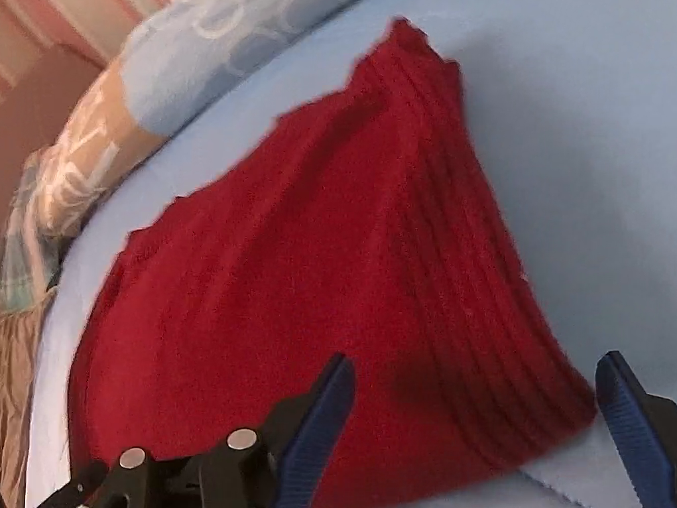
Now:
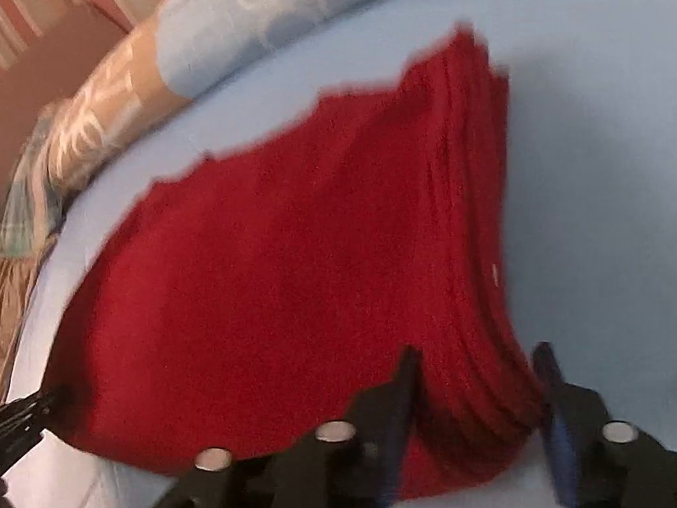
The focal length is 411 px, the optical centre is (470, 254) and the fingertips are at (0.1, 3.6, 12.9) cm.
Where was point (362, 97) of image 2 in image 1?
[315, 109]
